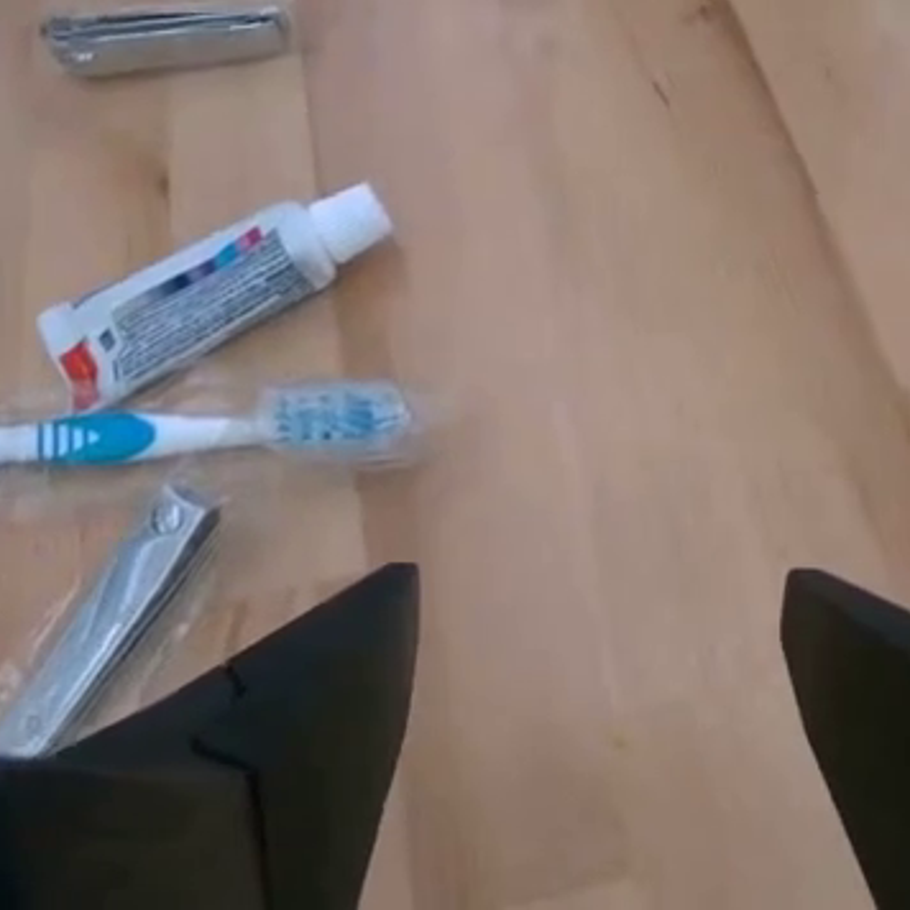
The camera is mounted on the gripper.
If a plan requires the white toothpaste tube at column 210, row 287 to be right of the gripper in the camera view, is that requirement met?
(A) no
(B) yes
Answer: (A) no
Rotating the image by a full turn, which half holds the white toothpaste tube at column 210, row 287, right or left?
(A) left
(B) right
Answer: (A) left
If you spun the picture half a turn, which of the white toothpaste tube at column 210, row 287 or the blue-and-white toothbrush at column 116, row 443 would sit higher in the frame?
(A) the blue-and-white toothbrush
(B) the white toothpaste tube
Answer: (A) the blue-and-white toothbrush
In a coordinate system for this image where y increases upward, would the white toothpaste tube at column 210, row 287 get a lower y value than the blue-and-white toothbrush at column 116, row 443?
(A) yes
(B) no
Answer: (B) no
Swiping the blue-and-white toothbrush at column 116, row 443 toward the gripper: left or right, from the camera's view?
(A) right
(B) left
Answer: (A) right
